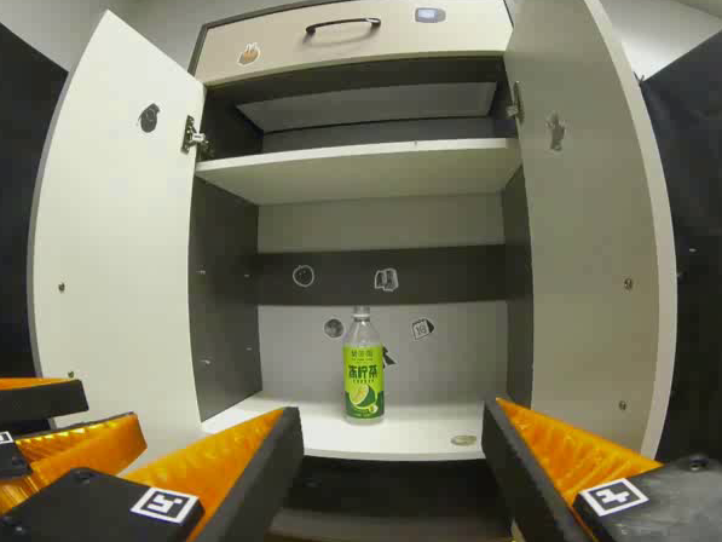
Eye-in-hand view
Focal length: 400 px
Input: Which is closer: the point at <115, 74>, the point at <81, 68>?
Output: the point at <81, 68>
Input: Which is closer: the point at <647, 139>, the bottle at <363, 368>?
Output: the point at <647, 139>
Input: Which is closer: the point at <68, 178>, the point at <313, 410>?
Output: the point at <68, 178>
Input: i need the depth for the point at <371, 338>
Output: 57.7 cm
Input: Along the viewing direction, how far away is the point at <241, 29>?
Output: 51.7 cm
